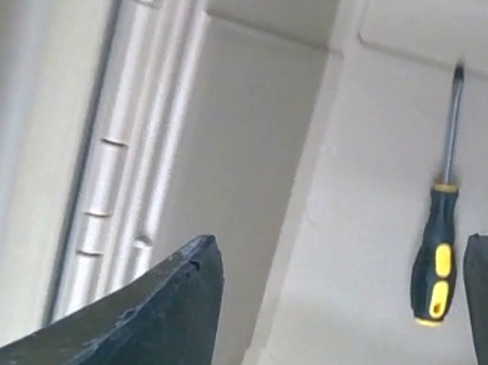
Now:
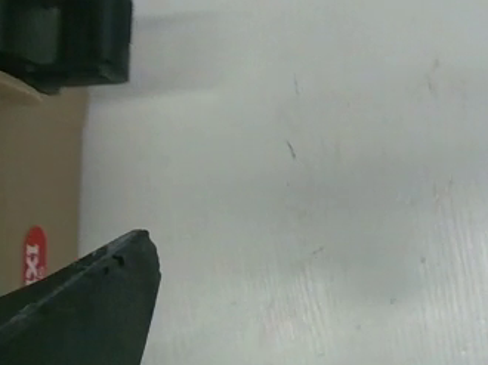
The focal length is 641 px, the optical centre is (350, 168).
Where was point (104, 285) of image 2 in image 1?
on the gripper
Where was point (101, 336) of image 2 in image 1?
on the gripper
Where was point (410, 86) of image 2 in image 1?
out of view
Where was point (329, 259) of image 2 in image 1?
out of view
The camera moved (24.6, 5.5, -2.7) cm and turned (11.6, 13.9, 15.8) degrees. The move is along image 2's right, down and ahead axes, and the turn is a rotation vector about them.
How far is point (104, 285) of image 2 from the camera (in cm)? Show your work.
In image 1: it moves with the camera, so can't triangulate
Depth by eye ≈ 11.7 cm
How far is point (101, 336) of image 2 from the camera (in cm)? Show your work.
In image 1: it moves with the camera, so can't triangulate
Depth by eye ≈ 11.6 cm
